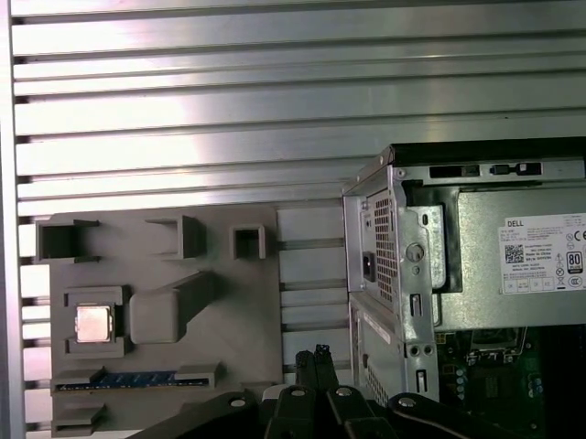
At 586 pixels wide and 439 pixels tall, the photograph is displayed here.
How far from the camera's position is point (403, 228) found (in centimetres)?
18.5

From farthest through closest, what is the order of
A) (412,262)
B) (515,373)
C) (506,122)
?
(506,122) > (515,373) > (412,262)

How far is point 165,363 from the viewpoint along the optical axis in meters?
0.34

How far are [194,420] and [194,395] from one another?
0.28m

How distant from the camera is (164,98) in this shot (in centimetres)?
35.9

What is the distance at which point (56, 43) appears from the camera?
1.180 feet

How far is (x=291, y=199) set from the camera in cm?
35.8

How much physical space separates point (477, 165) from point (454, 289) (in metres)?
0.07

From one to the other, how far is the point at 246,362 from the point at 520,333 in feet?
0.84

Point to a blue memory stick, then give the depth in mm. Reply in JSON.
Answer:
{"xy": [138, 379], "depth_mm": 328}

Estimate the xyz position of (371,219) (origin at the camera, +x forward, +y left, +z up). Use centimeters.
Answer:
(30.6, -6.6, 0.3)

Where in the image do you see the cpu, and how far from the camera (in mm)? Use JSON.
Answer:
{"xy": [94, 322], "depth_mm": 331}

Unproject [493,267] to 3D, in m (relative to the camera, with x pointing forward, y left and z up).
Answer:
(0.199, -0.111, -0.024)

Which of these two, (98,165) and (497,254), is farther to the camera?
(98,165)

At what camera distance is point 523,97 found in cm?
36.6

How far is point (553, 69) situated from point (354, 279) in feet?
0.98

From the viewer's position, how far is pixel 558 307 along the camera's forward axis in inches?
7.84

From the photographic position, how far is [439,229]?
187mm

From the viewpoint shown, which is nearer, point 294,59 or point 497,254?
point 497,254
